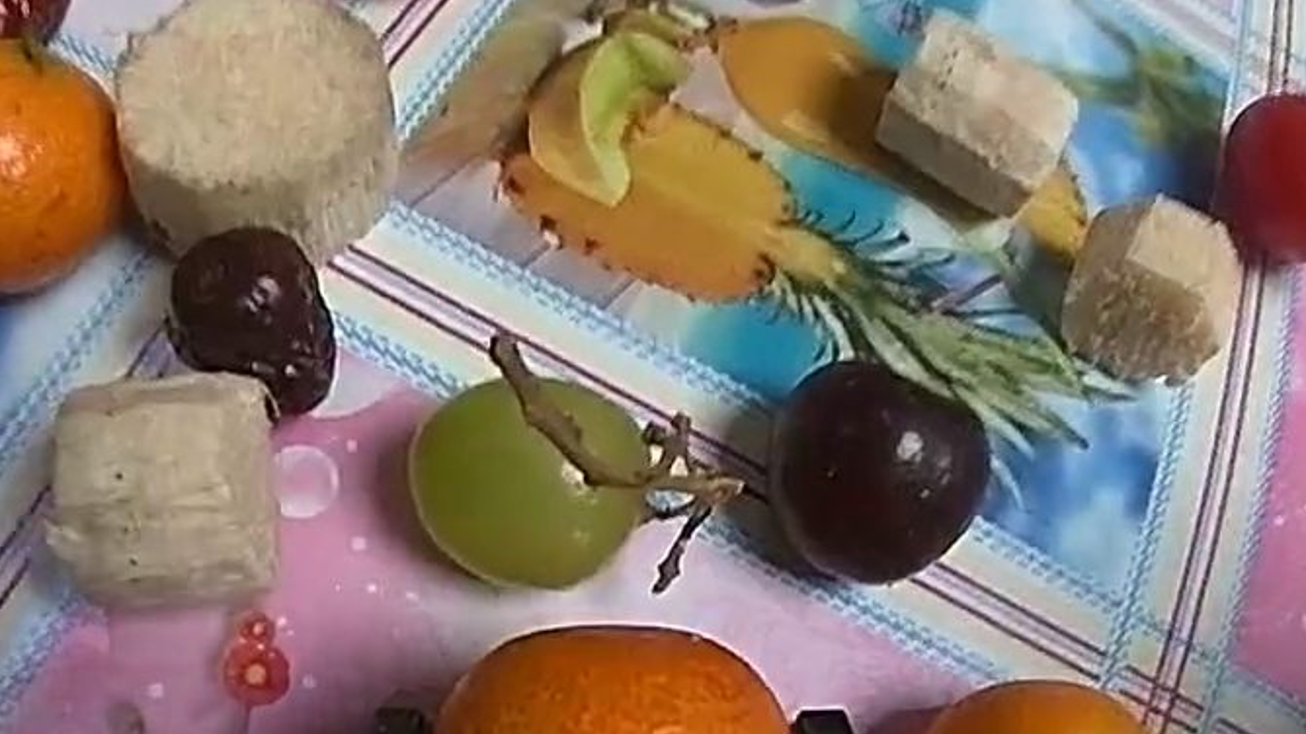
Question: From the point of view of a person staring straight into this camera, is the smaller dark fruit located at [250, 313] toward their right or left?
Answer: right

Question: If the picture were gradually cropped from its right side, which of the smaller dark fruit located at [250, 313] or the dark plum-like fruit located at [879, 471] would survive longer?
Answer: the smaller dark fruit

